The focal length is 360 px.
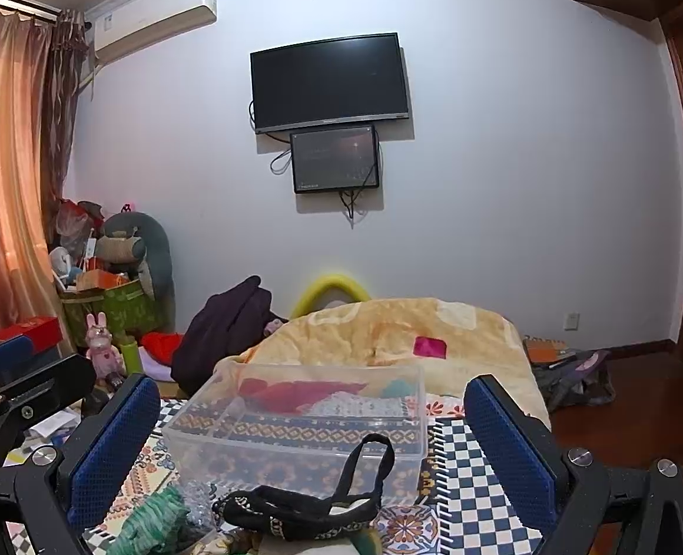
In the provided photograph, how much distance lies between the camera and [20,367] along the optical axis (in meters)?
0.161

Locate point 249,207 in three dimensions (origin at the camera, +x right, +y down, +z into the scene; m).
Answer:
(-0.453, -0.349, 1.755)

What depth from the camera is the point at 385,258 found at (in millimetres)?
1725

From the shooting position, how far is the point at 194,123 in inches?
66.53

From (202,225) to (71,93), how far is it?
131.3 centimetres

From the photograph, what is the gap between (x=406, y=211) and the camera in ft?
5.450

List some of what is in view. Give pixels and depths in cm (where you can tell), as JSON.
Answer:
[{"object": "strap", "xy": [309, 505], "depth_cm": 21.9}, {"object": "clear plastic box", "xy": [296, 418]}, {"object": "yellow blanket", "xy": [396, 330], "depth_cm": 93.9}]

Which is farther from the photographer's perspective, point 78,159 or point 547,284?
point 78,159

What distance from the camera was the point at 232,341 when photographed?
0.997m

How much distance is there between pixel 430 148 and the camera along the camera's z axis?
1.581 meters

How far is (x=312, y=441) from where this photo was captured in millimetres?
404

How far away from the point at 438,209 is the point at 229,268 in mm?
1091

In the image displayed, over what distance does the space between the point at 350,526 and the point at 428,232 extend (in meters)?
1.557

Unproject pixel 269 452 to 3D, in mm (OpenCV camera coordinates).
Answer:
(-61, 155, 292)

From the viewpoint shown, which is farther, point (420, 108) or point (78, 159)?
point (78, 159)

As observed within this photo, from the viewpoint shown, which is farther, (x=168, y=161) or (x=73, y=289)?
(x=168, y=161)

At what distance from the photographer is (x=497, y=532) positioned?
0.243 metres

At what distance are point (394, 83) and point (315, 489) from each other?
1.609 m
